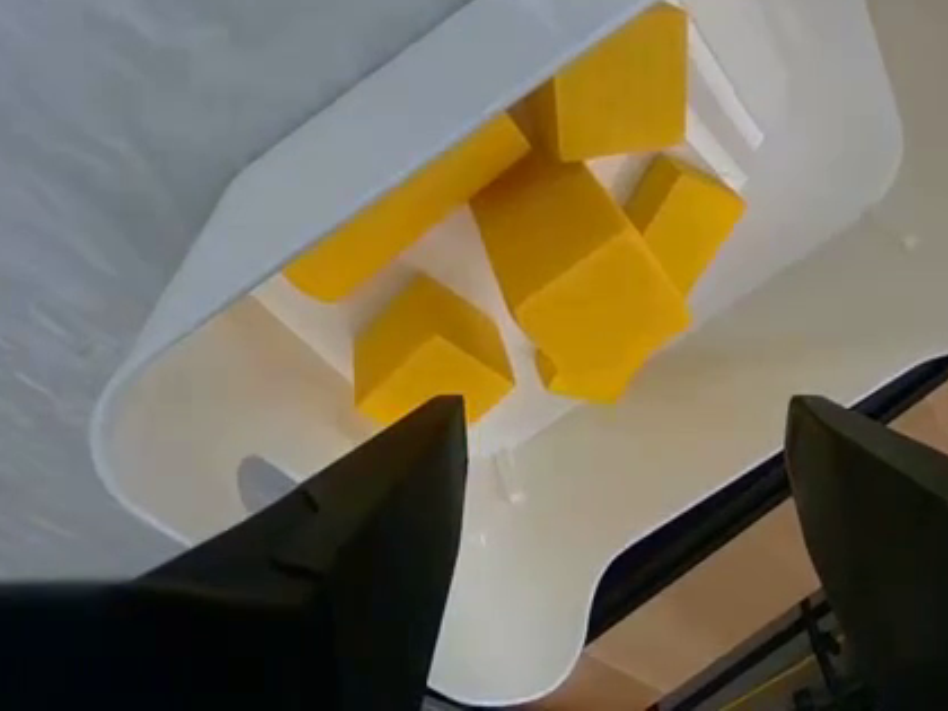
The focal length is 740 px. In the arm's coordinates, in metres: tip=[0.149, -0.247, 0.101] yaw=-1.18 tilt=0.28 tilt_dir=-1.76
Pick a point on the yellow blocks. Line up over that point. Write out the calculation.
Yellow blocks: at (576, 258)
Where the gripper would land: (542, 269)
Gap right in the image ≈ 0.007 m
Gap up in the image ≈ 0.003 m
Image right, in the arm's axes = (cos(yaw), sin(yaw)) = (cos(-1.18), sin(-1.18)) = (0.381, -0.925)
Image up, in the arm's axes = (-sin(yaw), cos(yaw)) = (0.925, 0.381)
Move = gap right × image right + gap up × image up = 0.007 × (0.381, -0.925) + 0.003 × (0.925, 0.381) = (0.005, -0.005) m
Target = tip + move = (0.149, -0.247) + (0.005, -0.005) = (0.154, -0.252) m
Length of the move = √(0.005² + (-0.005)²) = 0.007 m
Lined up to begin with (within 0.02 m)? 0.007 < 0.02, so yes
